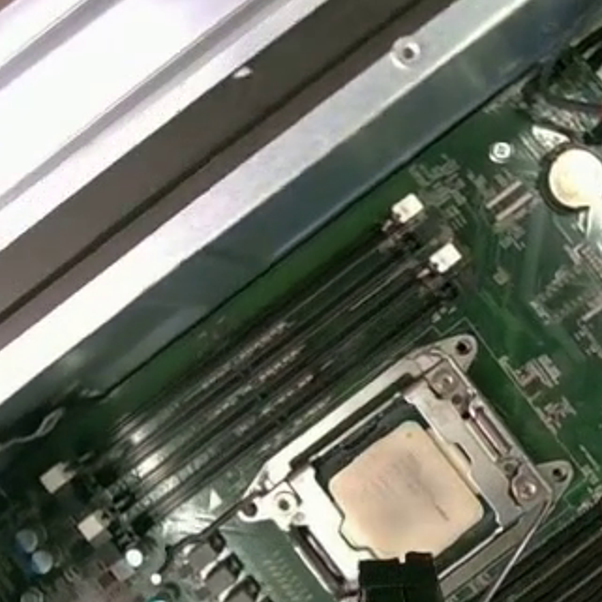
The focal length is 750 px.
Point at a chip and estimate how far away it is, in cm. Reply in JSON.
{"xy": [404, 497], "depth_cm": 25.3}
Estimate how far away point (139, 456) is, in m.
0.260
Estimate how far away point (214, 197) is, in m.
0.112
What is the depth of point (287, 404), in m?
0.260
